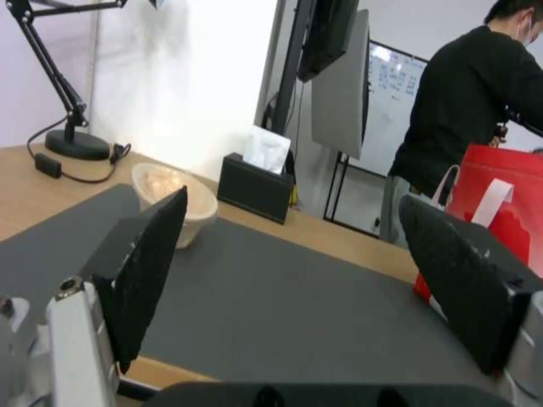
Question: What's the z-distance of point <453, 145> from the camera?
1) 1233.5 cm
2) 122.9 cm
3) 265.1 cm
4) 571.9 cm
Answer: 2

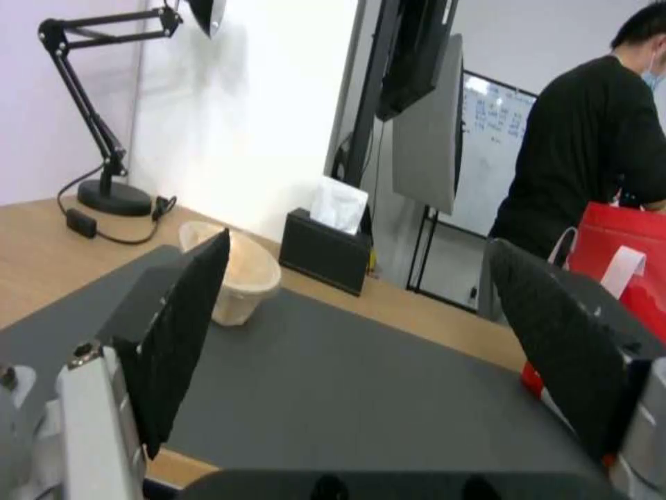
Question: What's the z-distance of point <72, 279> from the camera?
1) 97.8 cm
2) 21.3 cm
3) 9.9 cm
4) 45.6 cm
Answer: 4

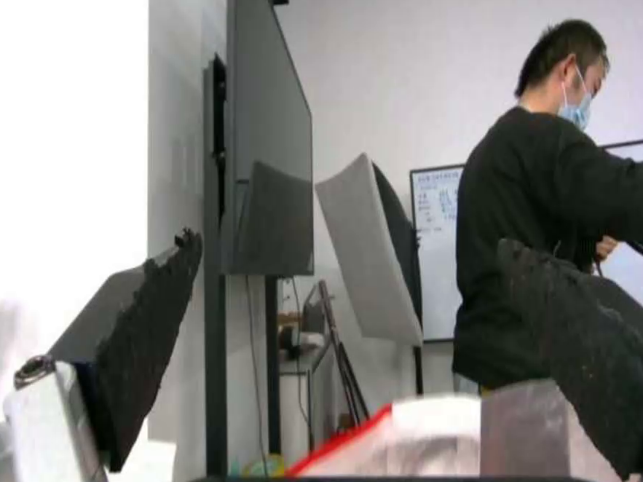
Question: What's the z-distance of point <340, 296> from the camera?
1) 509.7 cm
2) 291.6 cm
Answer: 2

